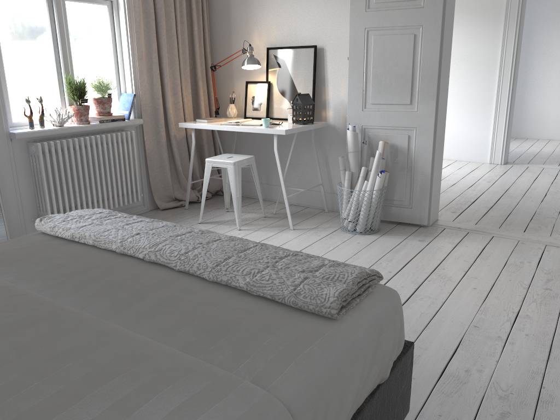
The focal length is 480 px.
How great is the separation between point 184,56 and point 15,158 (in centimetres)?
172

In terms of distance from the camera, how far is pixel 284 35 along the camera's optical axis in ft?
13.6

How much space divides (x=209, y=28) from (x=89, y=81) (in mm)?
1314

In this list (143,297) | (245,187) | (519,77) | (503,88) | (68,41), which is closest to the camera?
(143,297)

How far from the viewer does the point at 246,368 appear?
1.11 m

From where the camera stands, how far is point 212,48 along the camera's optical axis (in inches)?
181

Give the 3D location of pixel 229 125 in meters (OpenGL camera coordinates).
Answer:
(-0.40, 0.66, -3.89)

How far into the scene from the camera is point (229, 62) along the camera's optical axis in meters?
4.30

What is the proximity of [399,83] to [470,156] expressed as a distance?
10.8 ft

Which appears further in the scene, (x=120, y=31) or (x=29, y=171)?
(x=120, y=31)

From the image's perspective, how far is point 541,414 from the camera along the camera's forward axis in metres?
1.73

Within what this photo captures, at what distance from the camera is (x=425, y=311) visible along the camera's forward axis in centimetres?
248

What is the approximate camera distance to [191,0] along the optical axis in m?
4.27

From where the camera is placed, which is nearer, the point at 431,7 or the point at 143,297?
the point at 143,297

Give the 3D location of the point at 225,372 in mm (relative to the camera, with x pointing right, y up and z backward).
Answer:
(-120, -359, -1063)

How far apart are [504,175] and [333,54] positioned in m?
2.87

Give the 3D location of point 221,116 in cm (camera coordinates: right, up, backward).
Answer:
(-57, 89, -474)

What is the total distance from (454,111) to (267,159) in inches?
125

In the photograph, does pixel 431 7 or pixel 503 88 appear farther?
pixel 503 88

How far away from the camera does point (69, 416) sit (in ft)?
2.92

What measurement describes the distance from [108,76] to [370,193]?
7.63 ft

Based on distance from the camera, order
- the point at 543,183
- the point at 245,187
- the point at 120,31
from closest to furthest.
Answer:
the point at 120,31
the point at 245,187
the point at 543,183

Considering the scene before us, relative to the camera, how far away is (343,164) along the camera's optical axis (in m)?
3.76
